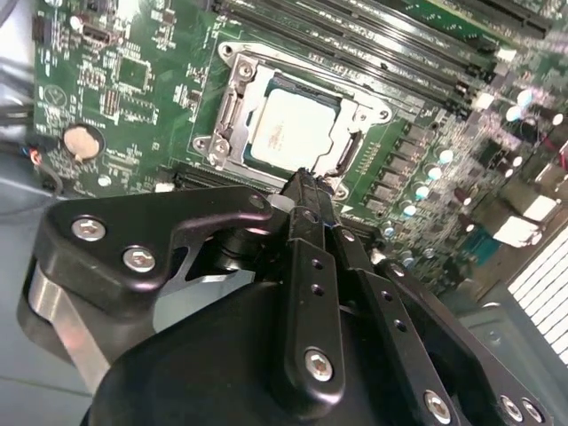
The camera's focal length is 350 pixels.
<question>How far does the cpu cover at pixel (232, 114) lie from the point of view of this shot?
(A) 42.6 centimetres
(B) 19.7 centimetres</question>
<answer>(B)</answer>
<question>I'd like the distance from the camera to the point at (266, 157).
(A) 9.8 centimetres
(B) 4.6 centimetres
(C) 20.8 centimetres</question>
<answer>(C)</answer>
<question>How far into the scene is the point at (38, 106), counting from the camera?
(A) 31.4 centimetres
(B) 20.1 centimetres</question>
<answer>(B)</answer>
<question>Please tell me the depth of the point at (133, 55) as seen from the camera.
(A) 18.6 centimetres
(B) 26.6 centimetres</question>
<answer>(A)</answer>
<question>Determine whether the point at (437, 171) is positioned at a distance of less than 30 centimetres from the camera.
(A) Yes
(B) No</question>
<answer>(A)</answer>
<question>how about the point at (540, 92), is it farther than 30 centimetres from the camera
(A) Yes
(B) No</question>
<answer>(B)</answer>
